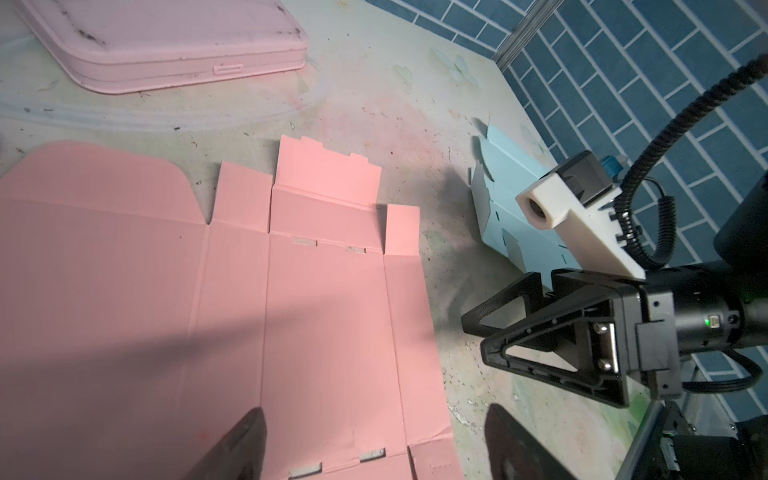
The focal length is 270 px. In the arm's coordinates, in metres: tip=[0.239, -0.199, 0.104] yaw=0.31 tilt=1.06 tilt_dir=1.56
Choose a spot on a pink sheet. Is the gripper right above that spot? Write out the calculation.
Pink sheet: at (142, 295)
Spot straight below the gripper: (295, 421)
Offset right in the image ~ -0.097 m
Offset up in the image ~ 0.060 m
Image right, in the arm's axes = (cos(yaw), sin(yaw)) = (cos(0.31), sin(0.31)) = (0.952, 0.305)
Image up, in the arm's axes = (-sin(yaw), cos(yaw)) = (-0.305, 0.952)
Move = offset right * image right + offset up * image up = -0.097 * (0.952, 0.305) + 0.060 * (-0.305, 0.952) = (-0.111, 0.028) m
New position = tip + move = (0.239, -0.199) + (-0.111, 0.028) = (0.128, -0.171) m
Length of the move = sqrt((-0.111)**2 + 0.028**2) = 0.114 m
Lined up (within 0.02 m)? 0.114 >= 0.02, so no
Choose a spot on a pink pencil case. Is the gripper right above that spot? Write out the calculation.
Pink pencil case: at (134, 45)
Spot straight below the gripper: (295, 421)
Offset right in the image ~ -0.146 m
Offset up in the image ~ 0.209 m
Image right, in the arm's axes = (cos(yaw), sin(yaw)) = (cos(0.31), sin(0.31)) = (0.952, 0.305)
Image up, in the arm's axes = (-sin(yaw), cos(yaw)) = (-0.305, 0.952)
Move = offset right * image right + offset up * image up = -0.146 * (0.952, 0.305) + 0.209 * (-0.305, 0.952) = (-0.203, 0.154) m
New position = tip + move = (0.239, -0.199) + (-0.203, 0.154) = (0.036, -0.045) m
Length of the move = sqrt((-0.203)**2 + 0.154**2) = 0.255 m
Lined up (within 0.02 m)? 0.255 >= 0.02, so no
